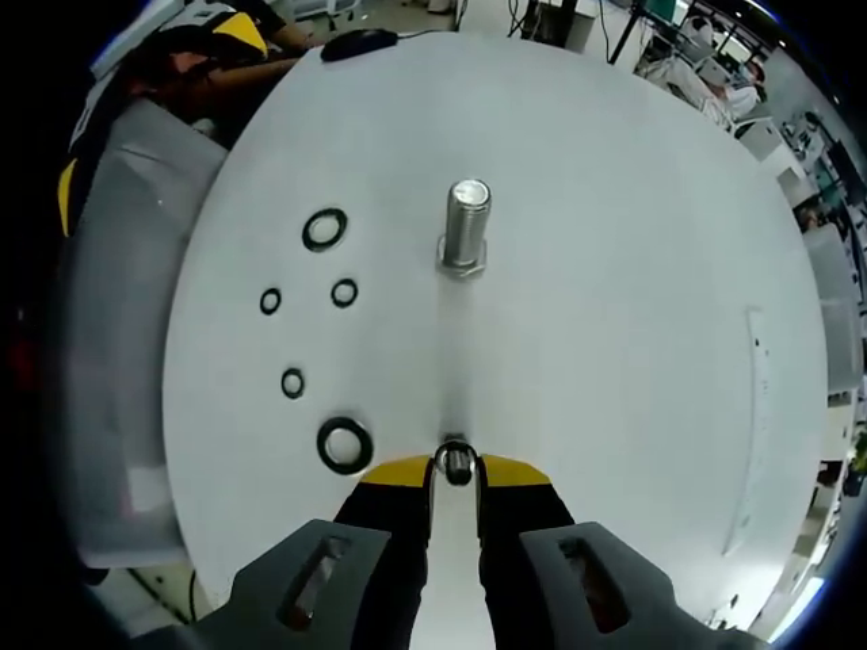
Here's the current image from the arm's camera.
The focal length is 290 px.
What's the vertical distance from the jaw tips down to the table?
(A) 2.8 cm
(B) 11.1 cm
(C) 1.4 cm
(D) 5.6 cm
(A) 2.8 cm
